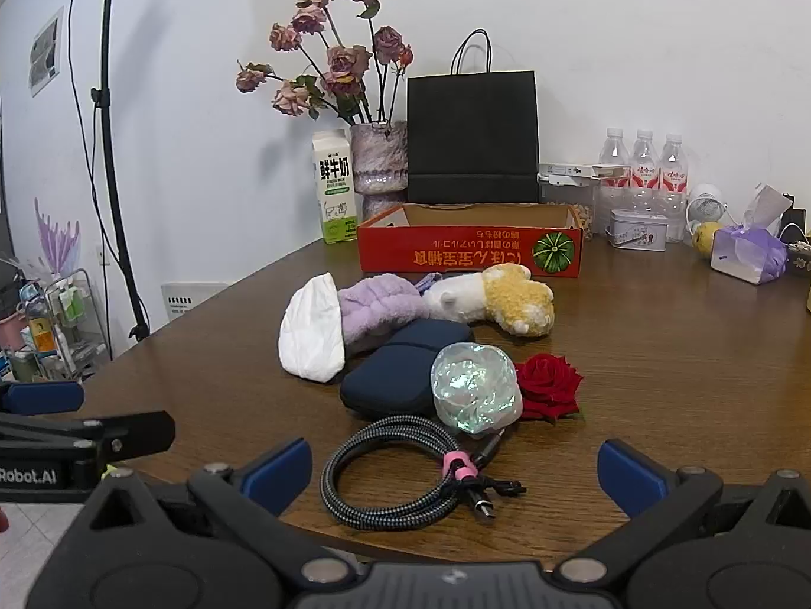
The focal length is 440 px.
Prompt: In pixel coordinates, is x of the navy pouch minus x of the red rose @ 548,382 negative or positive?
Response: negative

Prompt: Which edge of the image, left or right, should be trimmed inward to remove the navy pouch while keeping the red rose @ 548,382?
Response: left

